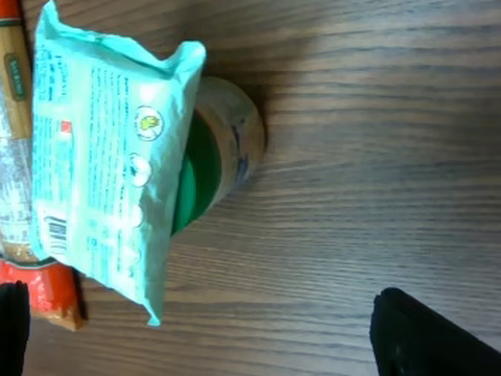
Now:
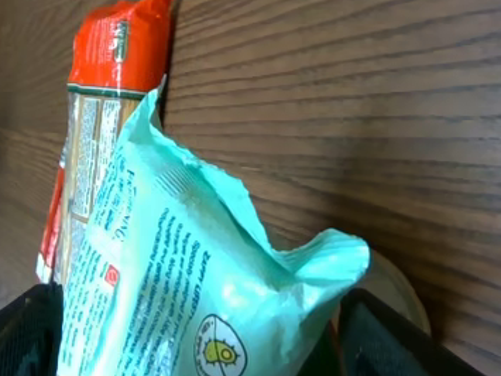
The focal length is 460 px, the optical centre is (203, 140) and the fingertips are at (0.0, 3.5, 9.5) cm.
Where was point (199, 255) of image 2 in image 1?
[122, 81]
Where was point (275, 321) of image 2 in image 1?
[171, 95]
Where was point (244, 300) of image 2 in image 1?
[154, 90]
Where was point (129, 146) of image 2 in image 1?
[48, 42]
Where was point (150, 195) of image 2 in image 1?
[78, 63]
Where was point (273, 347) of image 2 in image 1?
[173, 109]
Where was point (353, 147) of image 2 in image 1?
[184, 15]
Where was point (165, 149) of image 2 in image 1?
[73, 37]
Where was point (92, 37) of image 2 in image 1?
out of view
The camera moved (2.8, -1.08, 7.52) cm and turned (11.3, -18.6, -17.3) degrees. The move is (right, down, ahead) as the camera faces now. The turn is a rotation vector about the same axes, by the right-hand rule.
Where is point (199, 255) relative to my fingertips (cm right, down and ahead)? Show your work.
Match in image 1: (122, 81)
Lens distortion: small
Corrected for the turn = (122, 81) rotated by (-11.3, 18.6, 17.3) degrees = (278, 173)
Parallax in y = 173 − 255 = -82 px
Pixels from centre = 173 − 140 = 33 px
Depth = (focal length × move down − pixels from centre × move ahead) ÷ parallax = (460 × (-1.08) − 33 × 7.52) ÷ (-82) = (-496.8 − 248.16) ÷ (-82) = -744.96 ÷ (-82) = 9.1 cm
Right of the camera = (x − centre x) × depth ÷ focal length = (199 − 203) × 9.1 ÷ 460 = -0.1 cm
Down from the camera = (y − centre y) × depth ÷ focal length = (255 − 140) × 9.1 ÷ 460 = 2.3 cm
Offset = (right, down, depth) − fingertips = (-0.1, 2.3, 9.1) − (0.0, 3.5, 9.5) = (-0.1, -1.2, -0.4) cm
Would closing now pinch that exact spot? maybe
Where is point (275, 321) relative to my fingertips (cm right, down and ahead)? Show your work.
Match in image 1: (171, 95)
Lens distortion: small
Corrected for the turn = (171, 95) rotated by (-11.3, 18.6, 17.3) degrees = (323, 201)
Parallax in y = 201 − 321 = -120 px
Pixels from centre = 201 − 140 = 61 px
Depth = (focal length × move down − pixels from centre × move ahead) ÷ parallax = (460 × (-1.08) − 61 × 7.52) ÷ (-120) = (-496.8 − 458.72) ÷ (-120) = -955.52 ÷ (-120) = 8.0 cm
Right of the camera = (x − centre x) × depth ÷ focal length = (275 − 203) × 8.0 ÷ 460 = 1.3 cm
Down from the camera = (y − centre y) × depth ÷ focal length = (321 − 140) × 8.0 ÷ 460 = 3.1 cm
Offset = (right, down, depth) − fingertips = (1.3, 3.1, 8.0) − (0.0, 3.5, 9.5) = (1.3, -0.4, -1.5) cm
Would closing now pinch that exact spot? yes
